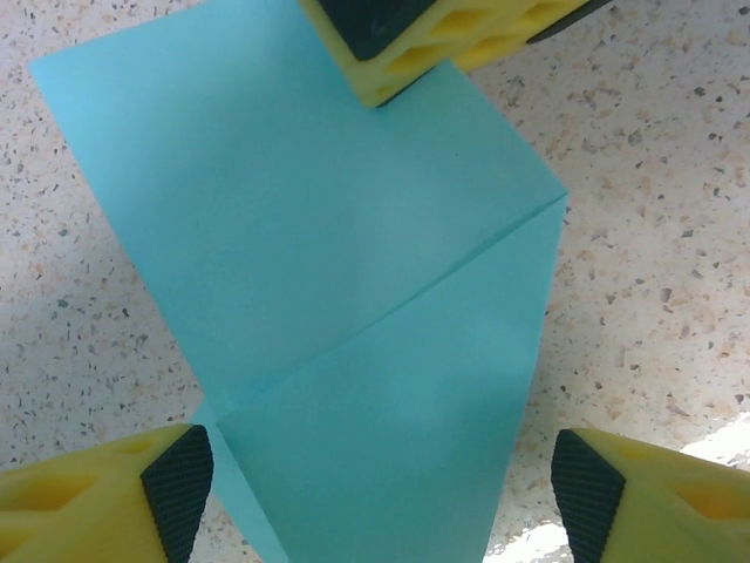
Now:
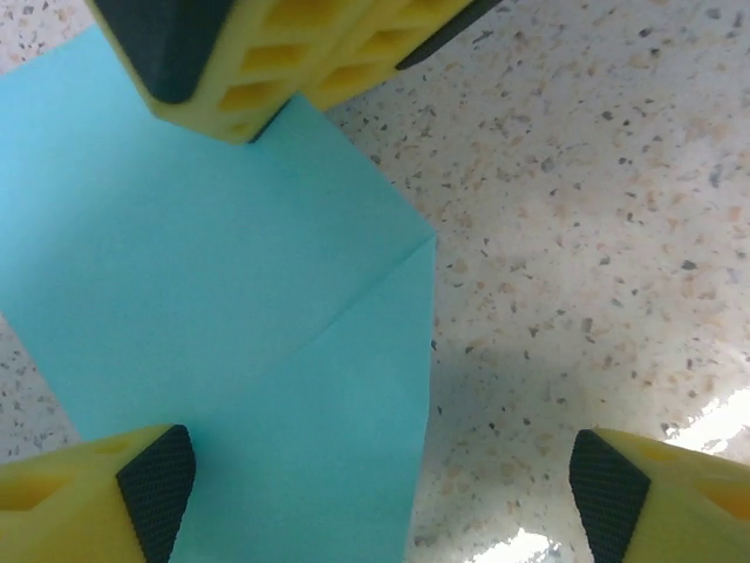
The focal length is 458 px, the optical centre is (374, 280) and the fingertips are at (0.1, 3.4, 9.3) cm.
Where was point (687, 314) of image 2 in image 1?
out of view
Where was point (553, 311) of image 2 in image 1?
[632, 280]
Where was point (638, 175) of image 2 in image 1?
[727, 151]
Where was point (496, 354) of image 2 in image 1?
[571, 319]
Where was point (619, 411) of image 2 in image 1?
[693, 380]
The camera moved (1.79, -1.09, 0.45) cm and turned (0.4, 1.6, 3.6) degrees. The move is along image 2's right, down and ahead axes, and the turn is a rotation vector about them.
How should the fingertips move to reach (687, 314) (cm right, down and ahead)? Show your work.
In image 1: out of view, so can't triangulate
Depth by eye ≈ 10.5 cm
Right of the camera = (x − centre x) × depth / focal length = (687 − 374) × 10.5 / 458 = 7.2 cm
Down from the camera = (y − centre y) × depth / focal length = (314 − 280) × 10.5 / 458 = 0.8 cm
From the fingertips = (right, down, depth) − fingertips = (7.2, 0.8, 10.5) − (0.1, 3.4, 9.3) = (7.1, -2.6, 1.2) cm
Between the fingers? no
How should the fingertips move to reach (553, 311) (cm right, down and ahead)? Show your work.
In image 1: (632, 280)
Lens distortion: small
Without the rotation = (632, 280) rotated by (-0.4, -1.6, -3.6) degrees = (615, 268)
Disparity in x = 615 − 553 = 62 px
Pixels from centre = 615 − 374 = 241 px
Depth = (focal length × move right − pixels from centre × move ahead) / disparity = (458 × 1.79 − 241 × 0.45) / 62 = (819.82 − 108.45) / 62 = 711.37 / 62 = 11.5 cm
Right of the camera = (x − centre x) × depth / focal length = (553 − 374) × 11.5 / 458 = 4.5 cm
Down from the camera = (y − centre y) × depth / focal length = (311 − 280) × 11.5 / 458 = 0.8 cm
From the fingertips = (right, down, depth) − fingertips = (4.5, 0.8, 11.5) − (0.1, 3.4, 9.3) = (4.4, -2.6, 2.2) cm
Between the fingers? no
